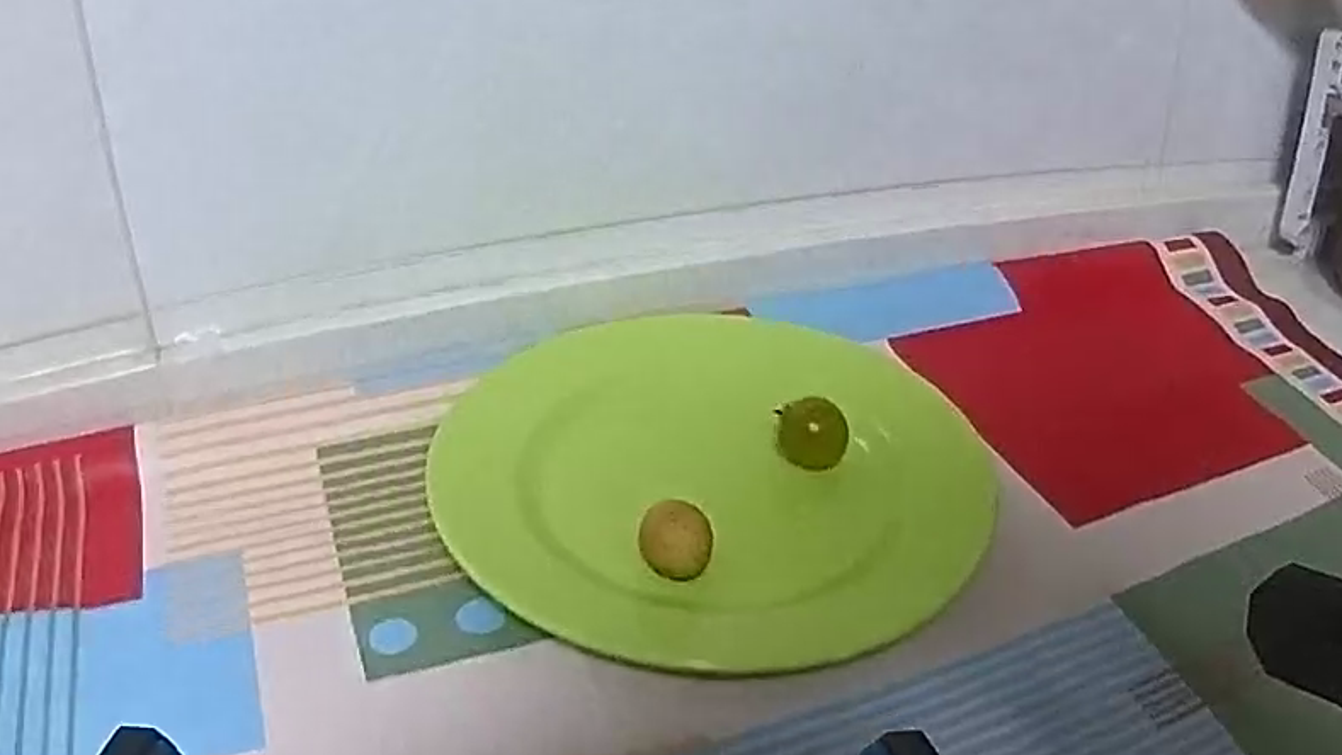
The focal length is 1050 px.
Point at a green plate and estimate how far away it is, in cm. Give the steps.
Position in the image: (545, 470)
Edge pixels: (429, 494), (997, 494)
Size in pixels = 997 - 429 = 568 px
Real size ≈ 21.5 cm
Distance from the camera = focal length × real size / size in pixels = 1050 × 21.5 / 568 = 39.7 cm
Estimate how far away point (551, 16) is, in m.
0.409
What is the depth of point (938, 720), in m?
0.308
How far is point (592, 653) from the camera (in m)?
0.343
